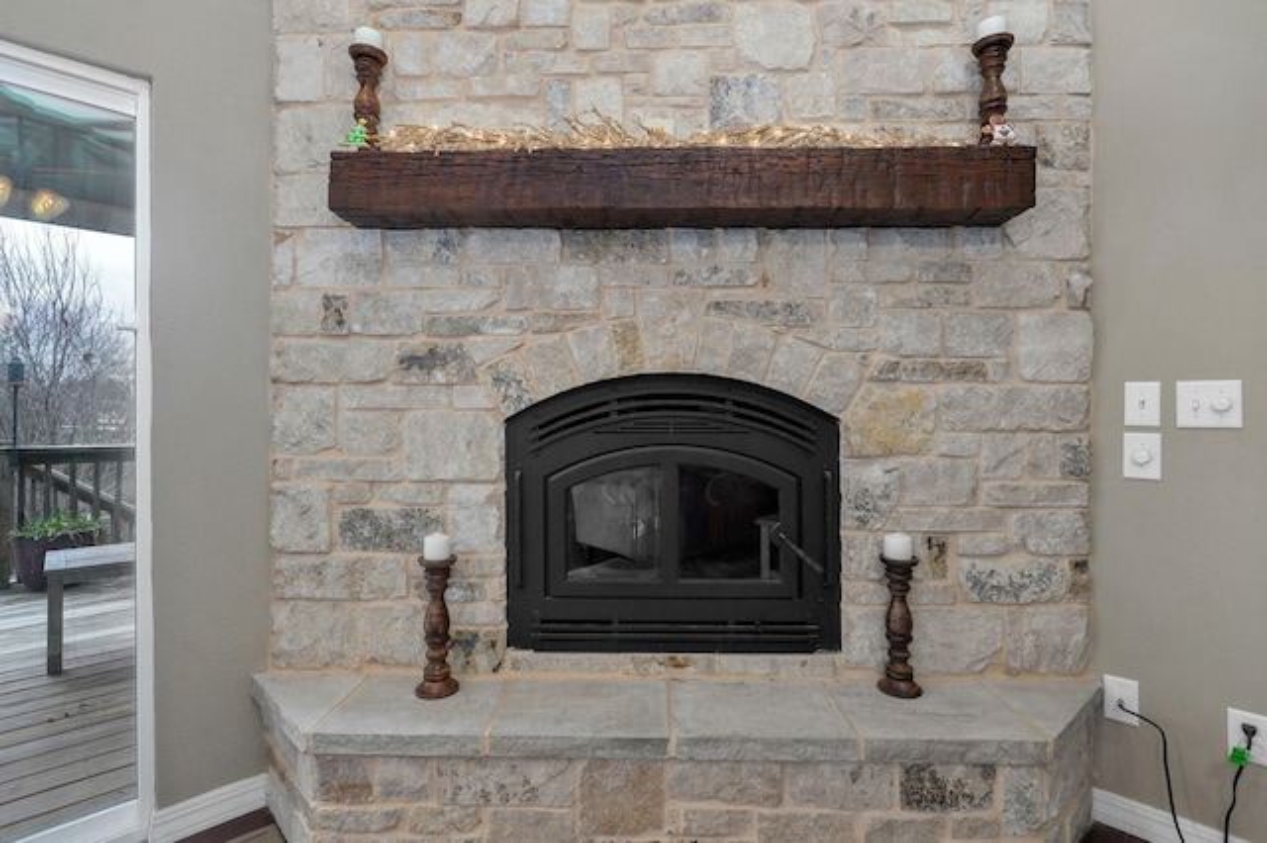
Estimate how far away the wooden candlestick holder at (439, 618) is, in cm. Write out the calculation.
Edge pixels: (437, 560), (436, 700)
True size ≈ 38.6 cm
Size in pixels = √((437 − 436)² + (700 − 560)²) = 140 px
Focal length ≈ 590 px
Distance from the camera = focal length × true size / size in pixels = 590 × 38.6 / 140 = 162.7 cm
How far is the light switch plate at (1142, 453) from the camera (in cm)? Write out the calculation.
Edge pixels: (1142, 432), (1142, 480)
True size ≈ 13.4 cm
Size in pixels = 480 − 432 = 48 px
Distance from the camera = focal length × true size / size in pixels = 590 × 13.4 / 48 = 164.7 cm
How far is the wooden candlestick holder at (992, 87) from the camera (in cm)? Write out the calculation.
Edge pixels: (993, 32), (984, 144)
True size ≈ 31.1 cm
Size in pixels = √((993 − 984)² + (144 − 32)²) = 112 px
Distance from the camera = focal length × true size / size in pixels = 590 × 31.1 / 112 = 163.8 cm
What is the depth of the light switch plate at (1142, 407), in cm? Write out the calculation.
Edge pixels: (1143, 381), (1143, 427)
True size ≈ 12.9 cm
Size in pixels = 427 − 381 = 46 px
Distance from the camera = focal length × true size / size in pixels = 590 × 12.9 / 46 = 165.5 cm
